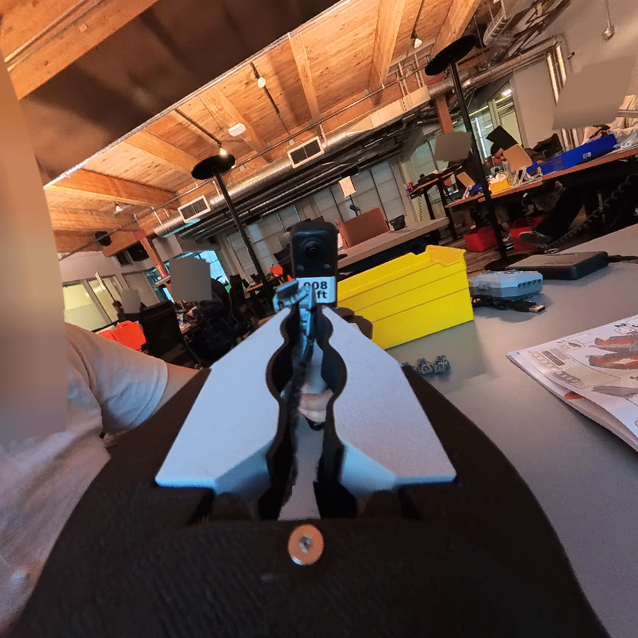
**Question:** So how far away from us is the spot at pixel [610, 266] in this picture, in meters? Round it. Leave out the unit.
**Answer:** 0.4

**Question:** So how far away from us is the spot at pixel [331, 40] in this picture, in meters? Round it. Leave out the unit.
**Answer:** 4.3

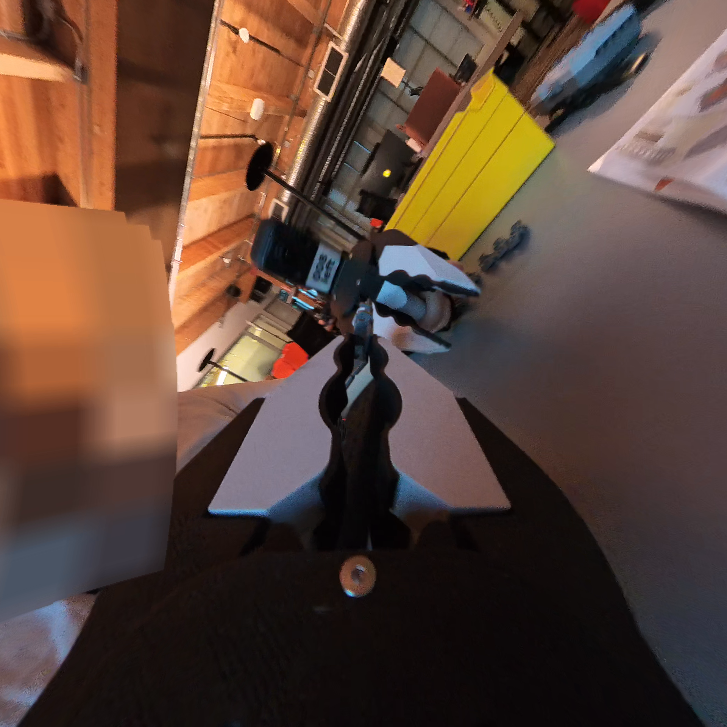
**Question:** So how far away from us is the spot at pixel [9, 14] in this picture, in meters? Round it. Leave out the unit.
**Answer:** 1.9

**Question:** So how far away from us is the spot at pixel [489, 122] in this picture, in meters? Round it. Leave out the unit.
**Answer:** 0.3

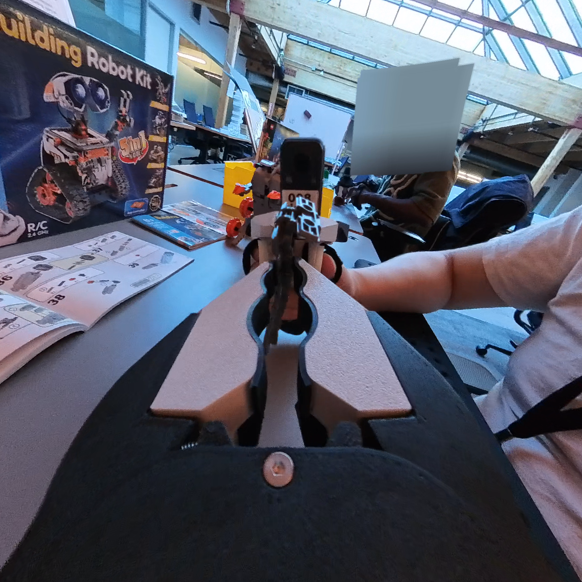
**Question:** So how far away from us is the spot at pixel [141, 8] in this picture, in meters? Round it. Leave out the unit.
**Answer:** 4.5

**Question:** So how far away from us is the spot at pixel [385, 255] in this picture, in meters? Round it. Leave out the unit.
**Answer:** 1.3

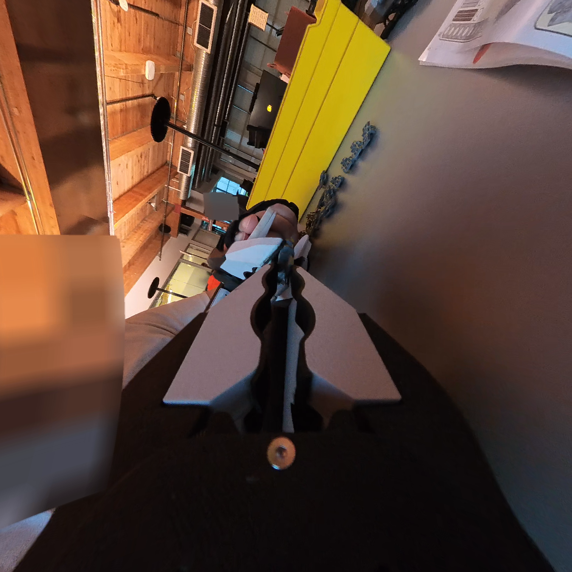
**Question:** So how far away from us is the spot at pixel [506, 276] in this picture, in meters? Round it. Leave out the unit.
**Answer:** 0.1

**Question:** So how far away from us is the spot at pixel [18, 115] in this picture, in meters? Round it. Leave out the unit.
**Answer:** 2.3

